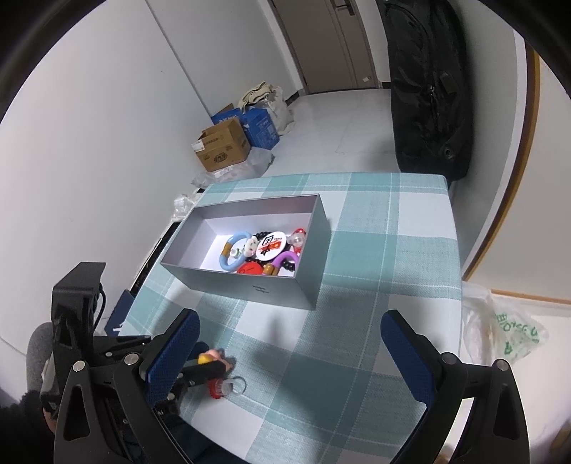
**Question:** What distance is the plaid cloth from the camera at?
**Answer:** 0.151m

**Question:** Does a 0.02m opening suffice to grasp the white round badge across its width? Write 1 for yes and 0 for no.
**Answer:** 0

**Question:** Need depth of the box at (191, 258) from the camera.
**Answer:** 0.281m

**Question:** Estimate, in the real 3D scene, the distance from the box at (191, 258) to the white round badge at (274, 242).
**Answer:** 0.123m

